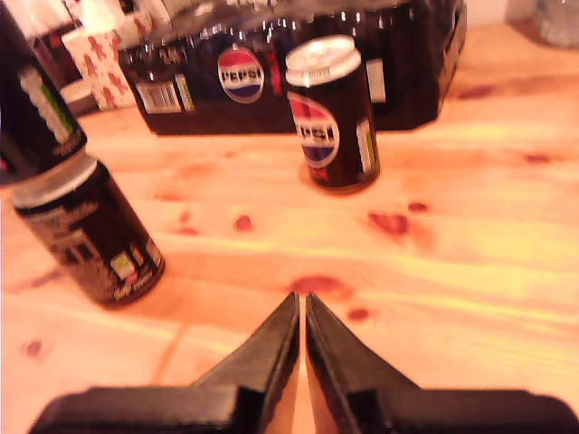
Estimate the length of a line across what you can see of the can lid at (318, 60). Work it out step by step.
Real size ≈ 5.4 cm
Edge pixels: (287, 69), (358, 51)
Apparent size = √((358 - 287)² + (69 - 51)²) = 73 px
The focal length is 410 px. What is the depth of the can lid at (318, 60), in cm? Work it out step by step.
Depth = focal length · real size / apparent size = 410 · 5.4 / 73 = 30.3 cm
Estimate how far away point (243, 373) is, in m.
0.083
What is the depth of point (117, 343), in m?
0.294
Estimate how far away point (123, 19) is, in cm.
64.5
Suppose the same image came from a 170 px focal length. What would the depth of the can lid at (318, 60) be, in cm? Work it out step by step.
Depth = focal length · real size / apparent size = 170 · 5.4 / 73 = 12.6 cm
